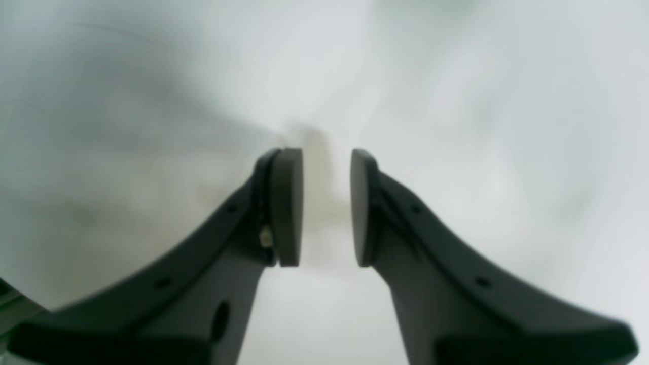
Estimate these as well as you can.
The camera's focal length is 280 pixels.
Q: Please report the distance between the lens and the spot at (99, 216). Measure in millimeters. Roughly is fine.
A: Around 173 mm.
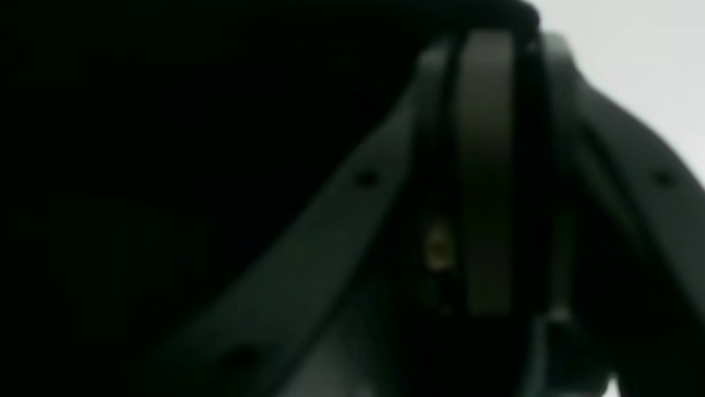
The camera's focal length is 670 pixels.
Q: Please report the distance between the lens and the spot at (593, 29). Measure in millimeters. Roughly is fine.
A: Around 168 mm.
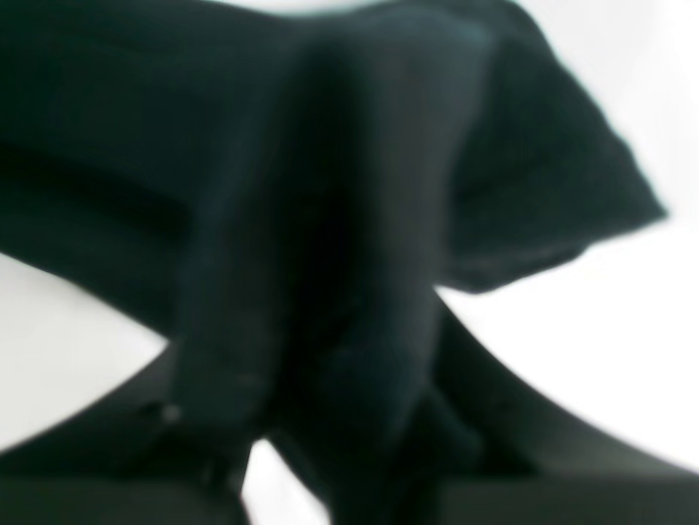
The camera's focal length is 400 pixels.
Q: Please report the distance between the lens and the spot at (627, 185). Measure in millimeters. Roughly is fine.
A: Around 164 mm.
